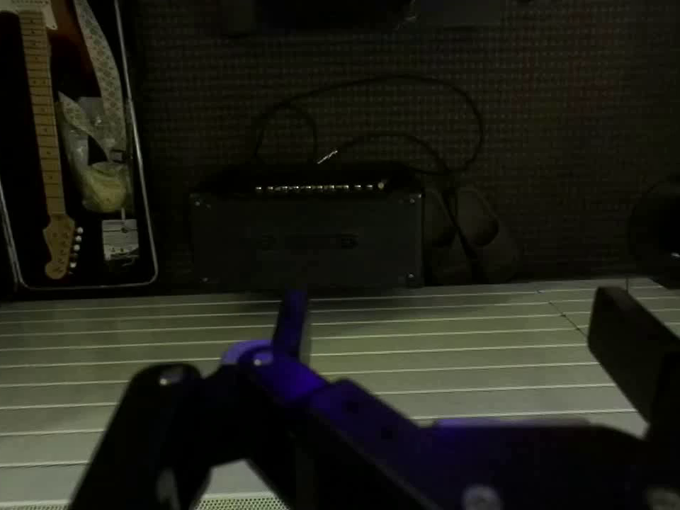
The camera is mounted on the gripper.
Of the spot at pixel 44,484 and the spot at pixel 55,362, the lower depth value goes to the spot at pixel 44,484.
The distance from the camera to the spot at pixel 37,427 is 0.798 m.
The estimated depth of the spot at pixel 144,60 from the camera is 1.337 m.
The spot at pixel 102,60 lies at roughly 1.270 m from the camera.
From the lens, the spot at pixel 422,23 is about 1.285 m away.
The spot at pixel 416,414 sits 0.776 m from the camera.
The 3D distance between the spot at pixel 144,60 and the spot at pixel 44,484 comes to 1.039 m.
